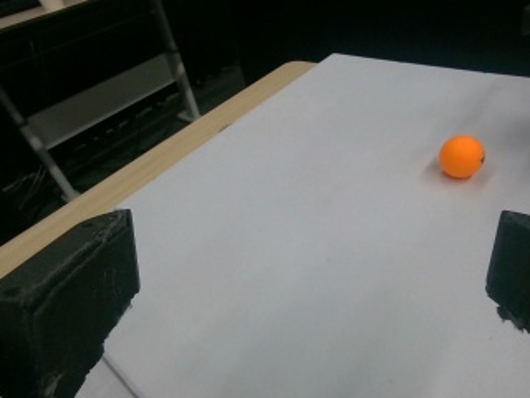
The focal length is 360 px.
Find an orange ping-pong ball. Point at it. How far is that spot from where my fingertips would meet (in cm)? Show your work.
Where the fingertips would meet: at (310, 222), depth ≈ 11.4 cm
Orange ping-pong ball: at (461, 155), depth ≈ 33.2 cm
Forward = object depth - fingertip depth = 33.2 - 11.4 = 21.8 cm
Right of the fingertips ≈ 15.8 cm
Down from the fingertips ≈ -4.8 cm
Total distance = √(forward² + right² + down²) = √(21.8² + 15.8² + (-4.8)²) = 27.3 cm
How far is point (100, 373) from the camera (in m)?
0.26
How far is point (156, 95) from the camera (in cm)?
217.7
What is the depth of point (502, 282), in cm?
8.0
